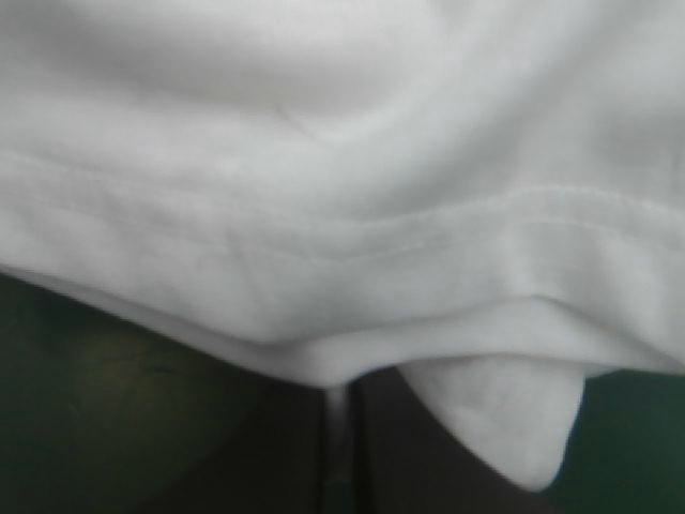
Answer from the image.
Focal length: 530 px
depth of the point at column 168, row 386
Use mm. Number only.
118

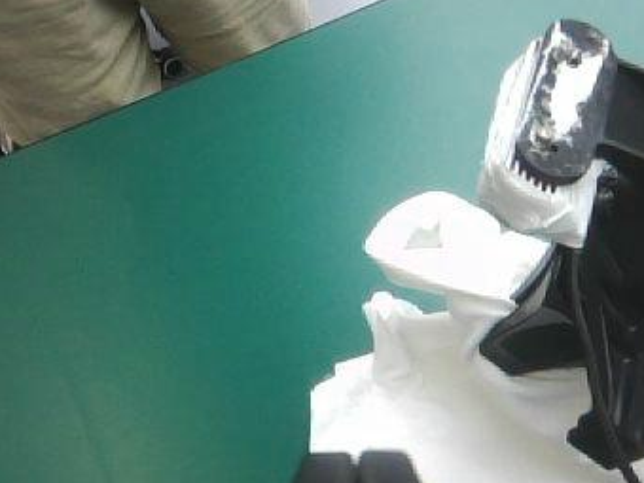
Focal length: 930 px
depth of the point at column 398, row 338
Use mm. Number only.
515

